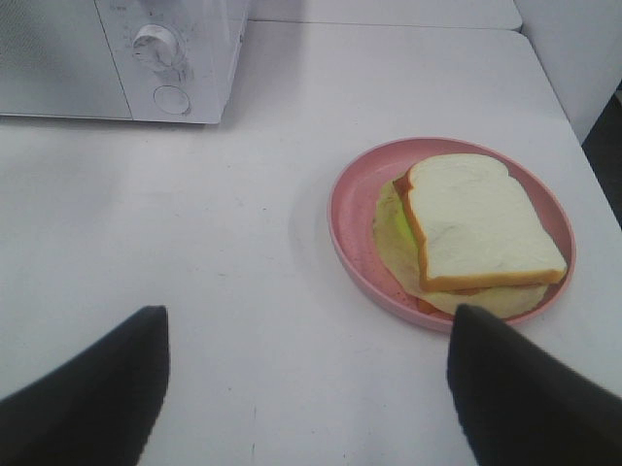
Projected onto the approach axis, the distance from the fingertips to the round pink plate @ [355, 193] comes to 336 mm.
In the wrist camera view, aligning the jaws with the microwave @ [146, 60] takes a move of 140 mm to the left and 45 mm up.
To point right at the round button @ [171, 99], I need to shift 132 mm to the left and 5 mm up.
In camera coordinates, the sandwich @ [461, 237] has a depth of 381 mm.
